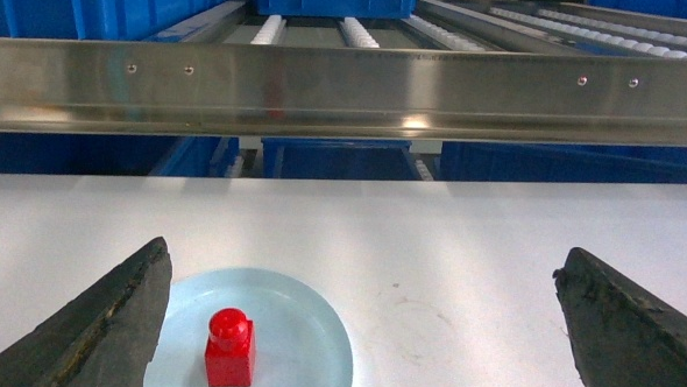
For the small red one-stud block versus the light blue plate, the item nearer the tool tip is the small red one-stud block.
